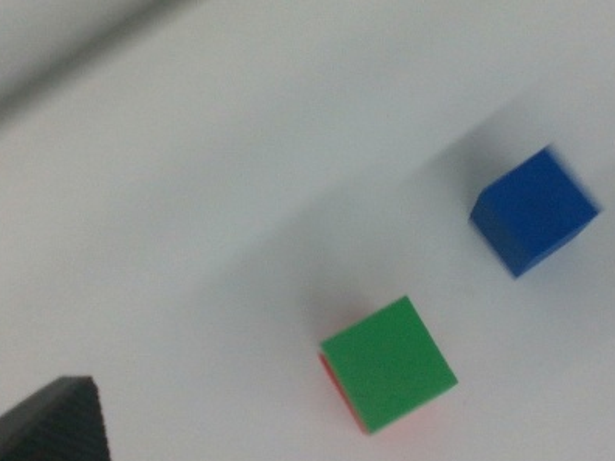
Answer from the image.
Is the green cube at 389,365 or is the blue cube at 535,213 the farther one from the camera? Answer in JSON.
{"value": "blue cube"}

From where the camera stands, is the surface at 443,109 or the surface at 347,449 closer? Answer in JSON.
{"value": "surface at 347,449"}

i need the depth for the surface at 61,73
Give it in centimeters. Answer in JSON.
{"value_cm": 56.4}

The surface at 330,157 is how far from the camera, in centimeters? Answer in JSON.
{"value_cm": 48.7}

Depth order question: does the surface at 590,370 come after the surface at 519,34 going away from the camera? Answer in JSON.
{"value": false}

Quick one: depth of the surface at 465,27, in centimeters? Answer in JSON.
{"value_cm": 50.9}

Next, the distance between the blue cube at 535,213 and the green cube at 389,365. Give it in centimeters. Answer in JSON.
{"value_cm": 13.8}

